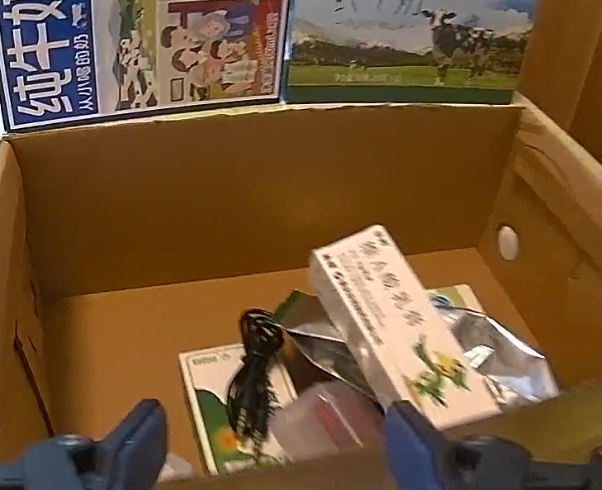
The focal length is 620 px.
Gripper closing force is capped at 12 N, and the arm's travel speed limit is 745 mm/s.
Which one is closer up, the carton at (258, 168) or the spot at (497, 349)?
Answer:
spot at (497, 349)
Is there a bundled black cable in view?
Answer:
Yes, a bundled black cable is in view.
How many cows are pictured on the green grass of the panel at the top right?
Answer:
One cow is pictured there.
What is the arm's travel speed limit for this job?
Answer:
The arm's travel speed limit is 745 mm/s.
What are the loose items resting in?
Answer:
They are resting inside an open brown cardboard box.
